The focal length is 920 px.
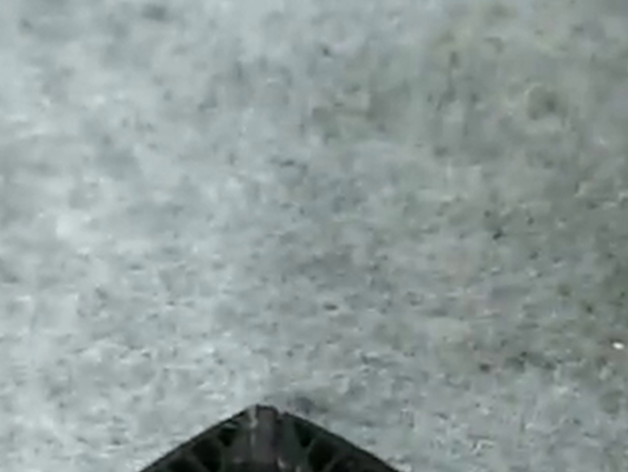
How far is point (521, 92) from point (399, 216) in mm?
21

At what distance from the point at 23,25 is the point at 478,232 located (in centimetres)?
5.9

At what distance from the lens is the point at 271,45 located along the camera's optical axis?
0.105 meters

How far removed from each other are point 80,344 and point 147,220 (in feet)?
0.072

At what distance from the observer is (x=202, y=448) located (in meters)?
0.114

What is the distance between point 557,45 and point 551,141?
0.011m

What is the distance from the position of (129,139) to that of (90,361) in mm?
34

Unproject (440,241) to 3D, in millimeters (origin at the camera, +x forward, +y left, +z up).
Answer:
(116, -16, -1)

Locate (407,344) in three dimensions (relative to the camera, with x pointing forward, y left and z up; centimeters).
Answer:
(12.4, -1.3, -1.5)

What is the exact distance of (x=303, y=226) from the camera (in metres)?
0.115

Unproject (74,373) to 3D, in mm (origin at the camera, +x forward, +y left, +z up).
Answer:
(127, 33, -19)

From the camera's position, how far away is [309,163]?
0.111 metres

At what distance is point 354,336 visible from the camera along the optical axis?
12.3cm

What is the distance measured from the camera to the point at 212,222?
0.379 ft

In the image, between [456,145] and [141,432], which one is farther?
[141,432]

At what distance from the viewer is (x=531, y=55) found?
0.343ft

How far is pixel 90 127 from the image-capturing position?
11.0 cm

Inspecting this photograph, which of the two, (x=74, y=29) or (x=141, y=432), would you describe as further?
(x=141, y=432)

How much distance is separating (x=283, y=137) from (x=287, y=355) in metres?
0.032

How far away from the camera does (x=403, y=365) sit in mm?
125
